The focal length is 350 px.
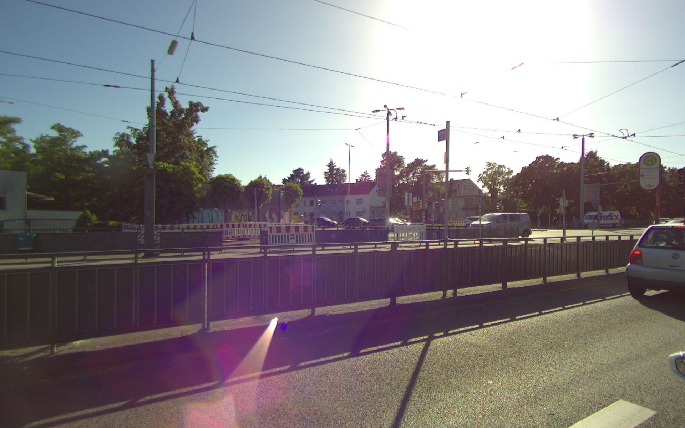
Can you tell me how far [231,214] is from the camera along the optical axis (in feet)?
79.3

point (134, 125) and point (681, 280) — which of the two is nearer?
point (681, 280)

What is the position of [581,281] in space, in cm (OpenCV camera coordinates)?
(534, 141, 793)

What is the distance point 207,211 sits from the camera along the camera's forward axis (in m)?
22.9

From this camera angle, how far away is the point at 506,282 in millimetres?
7217

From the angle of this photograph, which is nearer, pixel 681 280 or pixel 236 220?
pixel 681 280

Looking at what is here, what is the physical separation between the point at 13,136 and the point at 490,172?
79255 mm

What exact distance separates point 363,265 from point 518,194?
7307 centimetres

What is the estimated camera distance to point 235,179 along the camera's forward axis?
77.6 feet

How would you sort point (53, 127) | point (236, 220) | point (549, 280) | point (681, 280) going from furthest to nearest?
point (53, 127)
point (236, 220)
point (549, 280)
point (681, 280)

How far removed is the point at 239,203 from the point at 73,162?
24.4 meters

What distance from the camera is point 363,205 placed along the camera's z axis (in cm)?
7971

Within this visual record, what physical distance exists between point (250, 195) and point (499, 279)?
21.1 metres

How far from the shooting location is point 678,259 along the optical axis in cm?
634

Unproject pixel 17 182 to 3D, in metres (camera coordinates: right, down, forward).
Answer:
(-24.58, -2.48, 26.33)

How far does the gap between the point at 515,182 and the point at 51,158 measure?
72.2 m

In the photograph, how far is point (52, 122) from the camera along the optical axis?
3720 cm

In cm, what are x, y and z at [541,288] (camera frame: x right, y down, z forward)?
(400, 140, 717)

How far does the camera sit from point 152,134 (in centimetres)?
2539

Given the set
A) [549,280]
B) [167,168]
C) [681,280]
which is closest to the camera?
[681,280]

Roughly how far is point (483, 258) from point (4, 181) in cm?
3367

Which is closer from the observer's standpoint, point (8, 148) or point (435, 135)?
point (435, 135)

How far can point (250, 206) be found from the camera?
25.5 metres
